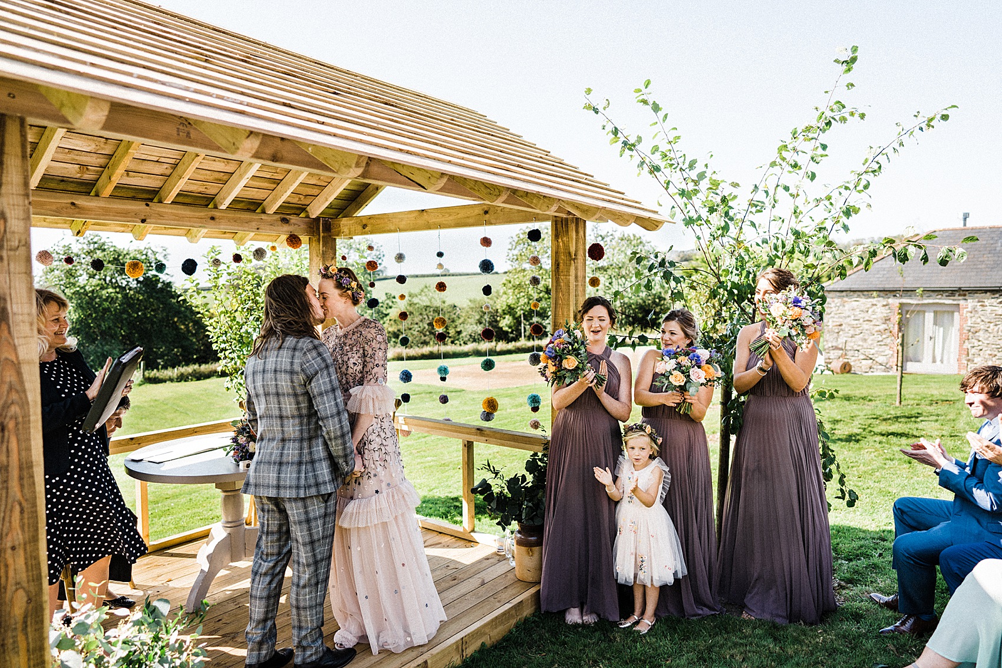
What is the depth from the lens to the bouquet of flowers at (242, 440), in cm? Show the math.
Opposite edges: (247, 419), (235, 462)
Physical span across the view ≈ 26.8 cm
Apparent span = √((247 − 235)² + (462 − 419)²) = 45 px
Focal length ≈ 610 px
Depth = focal length × physical span / apparent span = 610 × 26.8 / 45 = 363.3 cm
